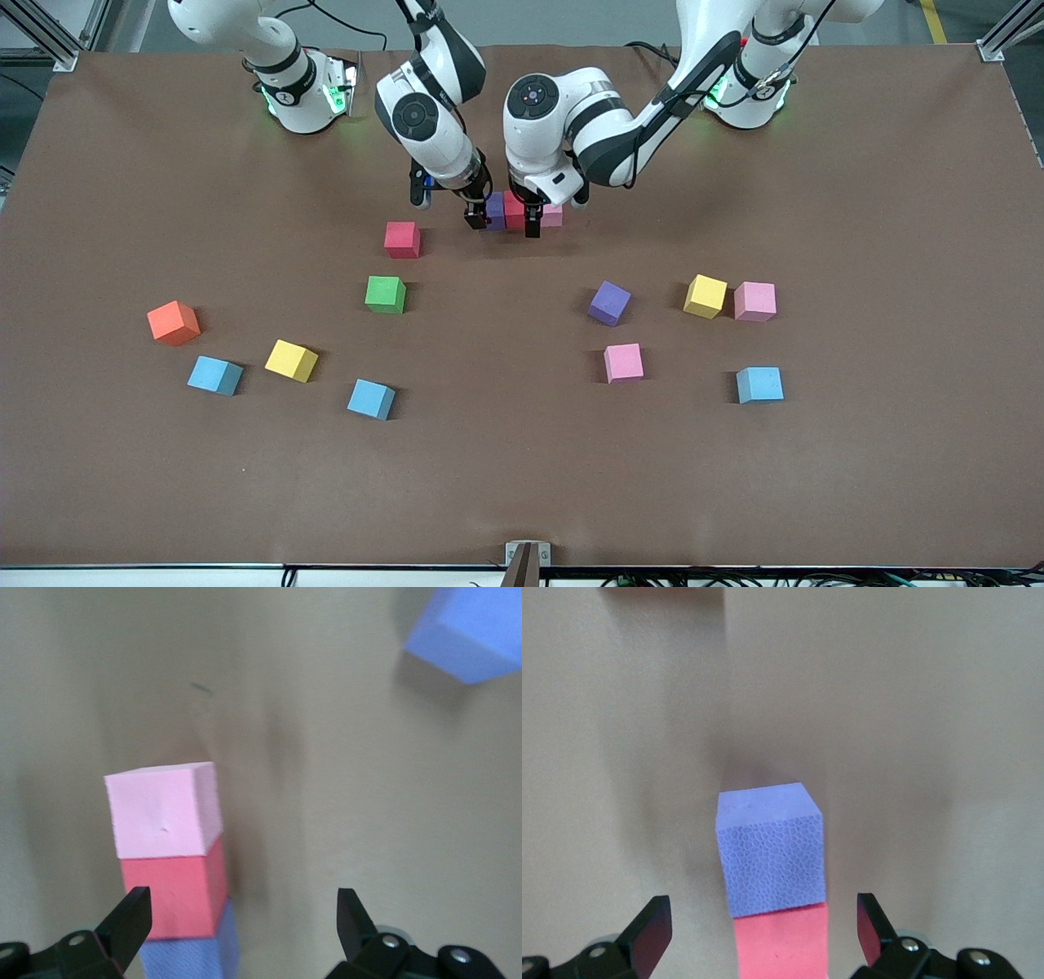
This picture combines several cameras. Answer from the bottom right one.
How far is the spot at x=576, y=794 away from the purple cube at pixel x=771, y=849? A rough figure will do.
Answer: 14cm
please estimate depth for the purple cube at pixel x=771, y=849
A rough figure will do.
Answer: 17cm
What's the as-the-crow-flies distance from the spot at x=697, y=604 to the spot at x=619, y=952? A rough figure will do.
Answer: 18cm
